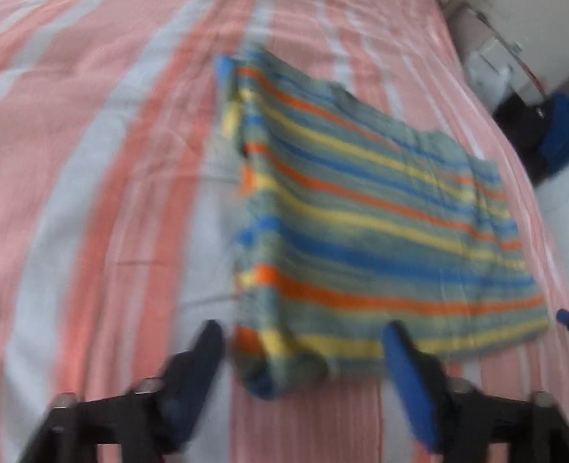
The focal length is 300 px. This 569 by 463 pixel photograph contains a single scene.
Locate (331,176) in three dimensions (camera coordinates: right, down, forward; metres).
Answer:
(0.030, -0.035, 0.188)

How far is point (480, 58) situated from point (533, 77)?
0.41 metres

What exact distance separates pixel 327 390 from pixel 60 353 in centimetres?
11.2

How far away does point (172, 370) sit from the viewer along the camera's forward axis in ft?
0.24

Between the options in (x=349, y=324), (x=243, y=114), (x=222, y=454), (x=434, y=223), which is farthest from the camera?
(x=434, y=223)

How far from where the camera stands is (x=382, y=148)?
238 millimetres

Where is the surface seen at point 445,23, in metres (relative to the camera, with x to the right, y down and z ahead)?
(0.661, -0.897, 0.937)

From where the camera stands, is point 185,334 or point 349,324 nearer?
point 185,334

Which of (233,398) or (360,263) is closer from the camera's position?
(233,398)

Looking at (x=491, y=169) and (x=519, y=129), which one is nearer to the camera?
(x=491, y=169)

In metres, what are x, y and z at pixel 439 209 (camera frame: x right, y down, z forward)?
(0.129, -0.020, 0.233)

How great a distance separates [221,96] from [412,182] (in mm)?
163

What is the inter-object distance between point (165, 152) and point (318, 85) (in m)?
0.15

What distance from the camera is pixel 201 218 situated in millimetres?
136

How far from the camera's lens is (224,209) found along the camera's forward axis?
144mm

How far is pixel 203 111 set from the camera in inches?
6.66

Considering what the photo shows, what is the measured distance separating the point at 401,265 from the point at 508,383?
0.518 feet

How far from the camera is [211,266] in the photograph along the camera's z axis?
0.13 metres

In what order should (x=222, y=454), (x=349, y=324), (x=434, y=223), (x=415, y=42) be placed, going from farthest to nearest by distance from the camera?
(x=415, y=42) > (x=434, y=223) > (x=349, y=324) > (x=222, y=454)

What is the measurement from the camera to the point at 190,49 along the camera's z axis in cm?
19.8

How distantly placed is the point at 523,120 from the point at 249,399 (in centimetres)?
185.5

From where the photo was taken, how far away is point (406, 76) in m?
0.39

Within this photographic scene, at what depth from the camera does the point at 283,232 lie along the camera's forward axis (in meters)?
0.14
